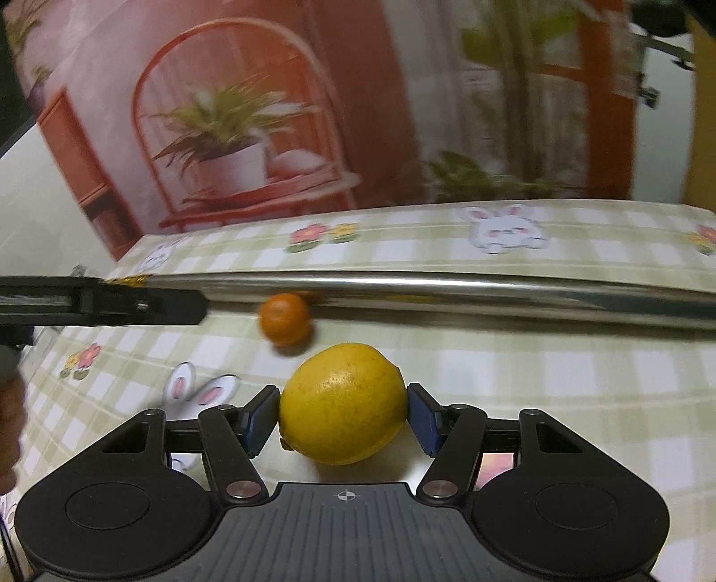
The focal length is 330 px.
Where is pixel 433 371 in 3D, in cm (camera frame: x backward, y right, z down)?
(-19.8, 5.5, 3.5)

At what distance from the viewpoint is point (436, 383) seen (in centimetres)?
19.1

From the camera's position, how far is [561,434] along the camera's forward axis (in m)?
0.08

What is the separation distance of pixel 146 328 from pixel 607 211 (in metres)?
0.51

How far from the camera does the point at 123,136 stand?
20.33 inches

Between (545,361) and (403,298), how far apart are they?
0.334 ft

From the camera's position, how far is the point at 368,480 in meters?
0.16

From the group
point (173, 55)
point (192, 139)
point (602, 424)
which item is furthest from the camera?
point (192, 139)

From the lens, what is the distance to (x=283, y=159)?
1.757 ft

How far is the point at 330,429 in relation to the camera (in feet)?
0.39

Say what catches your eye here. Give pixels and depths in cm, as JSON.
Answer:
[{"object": "yellow citrus", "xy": [343, 403], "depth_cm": 12.1}]

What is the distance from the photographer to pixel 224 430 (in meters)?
0.08

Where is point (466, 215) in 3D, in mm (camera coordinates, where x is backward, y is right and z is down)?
(-309, 122, -98)

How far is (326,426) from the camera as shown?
0.12 m

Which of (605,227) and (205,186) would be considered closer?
(605,227)

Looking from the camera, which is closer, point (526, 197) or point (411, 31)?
point (411, 31)

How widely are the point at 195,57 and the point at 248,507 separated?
0.62 meters

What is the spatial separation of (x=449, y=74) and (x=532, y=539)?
1.721 ft
